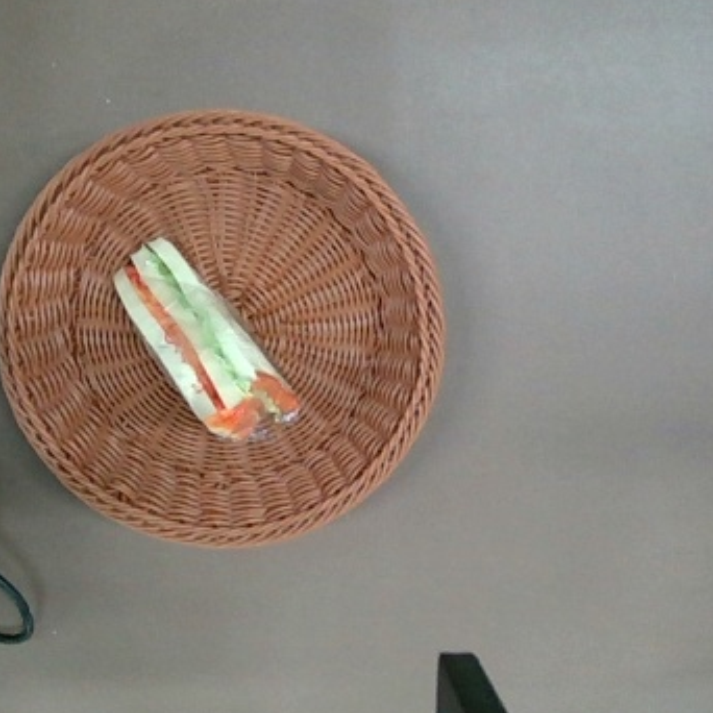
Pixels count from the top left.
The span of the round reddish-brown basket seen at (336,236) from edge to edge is 30 centimetres.
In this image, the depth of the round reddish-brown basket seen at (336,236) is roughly 57 centimetres.
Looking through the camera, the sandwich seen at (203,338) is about 49 centimetres away.
